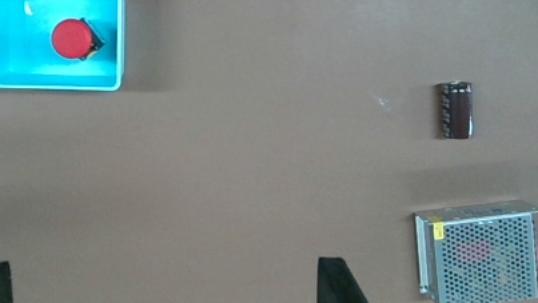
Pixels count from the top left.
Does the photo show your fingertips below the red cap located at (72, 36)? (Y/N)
Y.

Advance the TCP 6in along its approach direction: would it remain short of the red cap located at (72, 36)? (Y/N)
Y

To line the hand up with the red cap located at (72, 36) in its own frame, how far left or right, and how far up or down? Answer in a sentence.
It's 4.5in left and 2.8in up in the gripper's frame.

